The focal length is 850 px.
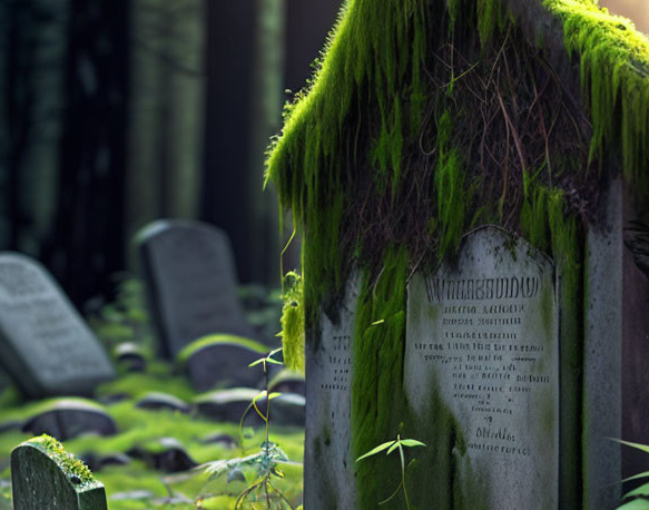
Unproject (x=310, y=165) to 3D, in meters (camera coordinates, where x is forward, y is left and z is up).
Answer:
(4.72, 0.08, 0.49)

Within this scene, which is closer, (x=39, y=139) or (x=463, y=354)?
(x=463, y=354)

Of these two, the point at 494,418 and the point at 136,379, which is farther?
the point at 136,379

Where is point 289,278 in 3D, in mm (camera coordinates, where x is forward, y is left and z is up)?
(4996, 201, -141)

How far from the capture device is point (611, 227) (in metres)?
3.31

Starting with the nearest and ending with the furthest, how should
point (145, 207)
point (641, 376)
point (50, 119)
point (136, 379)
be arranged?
point (641, 376) → point (136, 379) → point (50, 119) → point (145, 207)

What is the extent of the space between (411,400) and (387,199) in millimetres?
1046

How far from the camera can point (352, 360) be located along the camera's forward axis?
4442 millimetres

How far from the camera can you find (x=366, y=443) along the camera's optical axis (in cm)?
424

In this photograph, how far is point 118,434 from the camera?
9201 mm

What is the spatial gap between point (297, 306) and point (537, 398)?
1785mm

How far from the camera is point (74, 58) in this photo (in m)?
16.6

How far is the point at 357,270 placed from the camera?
14.8 ft

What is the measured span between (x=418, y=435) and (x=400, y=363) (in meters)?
0.37

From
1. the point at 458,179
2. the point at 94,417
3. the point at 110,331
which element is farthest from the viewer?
the point at 110,331

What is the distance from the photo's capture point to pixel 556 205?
11.5ft

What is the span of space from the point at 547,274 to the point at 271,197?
61.5ft

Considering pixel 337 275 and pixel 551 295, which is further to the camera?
pixel 337 275

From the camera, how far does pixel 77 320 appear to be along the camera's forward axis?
11.8 m

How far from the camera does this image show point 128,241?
81.3ft

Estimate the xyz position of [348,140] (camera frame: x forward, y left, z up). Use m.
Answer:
(4.66, -0.13, 0.61)

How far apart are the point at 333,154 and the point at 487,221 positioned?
1.12 meters

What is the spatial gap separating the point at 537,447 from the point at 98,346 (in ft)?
29.8
